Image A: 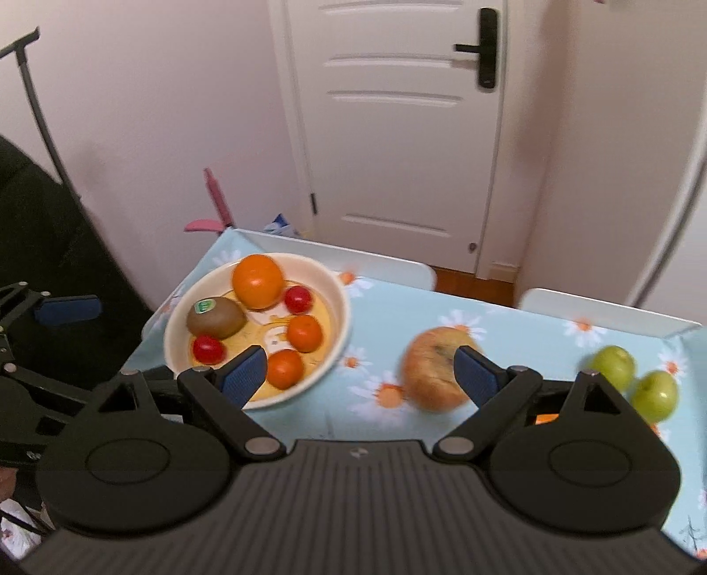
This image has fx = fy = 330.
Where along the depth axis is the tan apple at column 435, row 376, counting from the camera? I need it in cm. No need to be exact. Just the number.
23
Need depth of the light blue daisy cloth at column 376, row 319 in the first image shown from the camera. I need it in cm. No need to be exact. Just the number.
35
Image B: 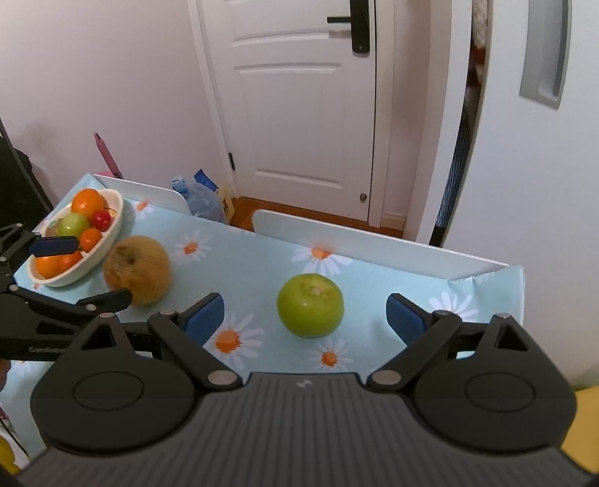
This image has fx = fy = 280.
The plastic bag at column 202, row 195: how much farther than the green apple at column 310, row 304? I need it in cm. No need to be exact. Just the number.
82
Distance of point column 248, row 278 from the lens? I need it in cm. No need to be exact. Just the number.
27
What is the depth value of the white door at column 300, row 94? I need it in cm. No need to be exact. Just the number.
107
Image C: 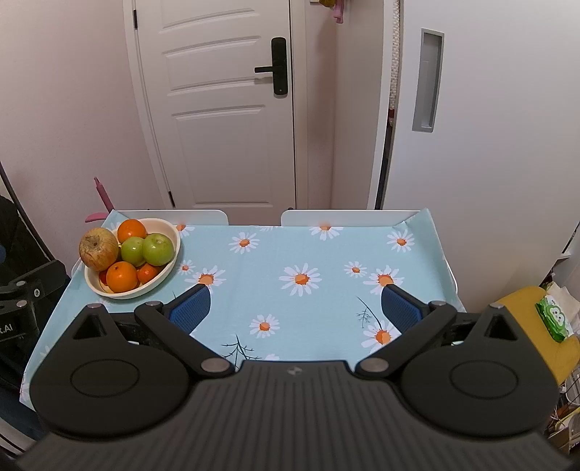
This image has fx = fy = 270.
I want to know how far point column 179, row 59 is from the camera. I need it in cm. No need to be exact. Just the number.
104
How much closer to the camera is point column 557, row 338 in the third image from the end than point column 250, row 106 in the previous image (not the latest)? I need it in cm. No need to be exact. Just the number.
89
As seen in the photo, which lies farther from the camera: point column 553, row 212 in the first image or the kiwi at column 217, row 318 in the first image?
point column 553, row 212 in the first image
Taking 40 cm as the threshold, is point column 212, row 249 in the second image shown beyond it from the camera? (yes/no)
No.
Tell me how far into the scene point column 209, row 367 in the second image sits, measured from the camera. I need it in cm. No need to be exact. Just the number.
6
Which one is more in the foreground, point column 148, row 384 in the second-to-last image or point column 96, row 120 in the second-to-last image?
point column 148, row 384 in the second-to-last image
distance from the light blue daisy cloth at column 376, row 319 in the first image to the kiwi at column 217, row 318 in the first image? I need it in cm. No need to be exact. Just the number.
17
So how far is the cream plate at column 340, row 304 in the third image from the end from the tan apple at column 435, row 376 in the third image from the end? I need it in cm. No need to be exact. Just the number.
13
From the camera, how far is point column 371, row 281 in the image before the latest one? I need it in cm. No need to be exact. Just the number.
26
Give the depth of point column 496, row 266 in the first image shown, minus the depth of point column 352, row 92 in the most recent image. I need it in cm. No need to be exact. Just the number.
67
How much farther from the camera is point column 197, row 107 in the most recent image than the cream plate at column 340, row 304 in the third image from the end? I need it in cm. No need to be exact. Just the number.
87
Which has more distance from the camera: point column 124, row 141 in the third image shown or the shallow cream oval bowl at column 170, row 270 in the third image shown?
point column 124, row 141 in the third image shown
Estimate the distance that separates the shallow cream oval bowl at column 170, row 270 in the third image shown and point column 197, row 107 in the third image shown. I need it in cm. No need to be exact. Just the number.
107
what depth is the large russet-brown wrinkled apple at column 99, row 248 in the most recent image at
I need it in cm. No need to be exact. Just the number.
35
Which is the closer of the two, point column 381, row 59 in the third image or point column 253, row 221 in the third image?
point column 381, row 59 in the third image
